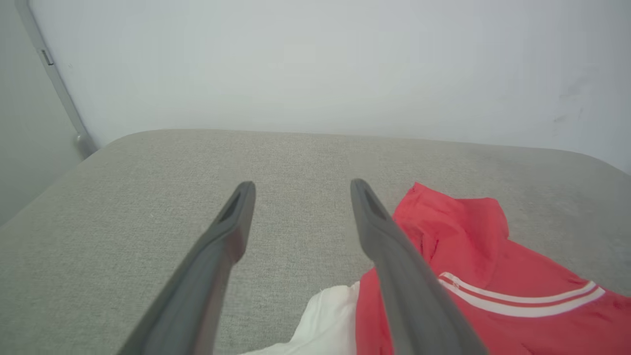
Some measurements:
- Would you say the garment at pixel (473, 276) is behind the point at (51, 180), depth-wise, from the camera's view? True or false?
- false
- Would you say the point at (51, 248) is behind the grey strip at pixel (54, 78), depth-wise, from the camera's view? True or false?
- false
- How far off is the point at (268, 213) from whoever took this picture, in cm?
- 30 centimetres
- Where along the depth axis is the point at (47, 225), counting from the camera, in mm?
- 271 millimetres
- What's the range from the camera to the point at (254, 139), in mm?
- 475 millimetres
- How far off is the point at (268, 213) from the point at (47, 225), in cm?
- 27 centimetres
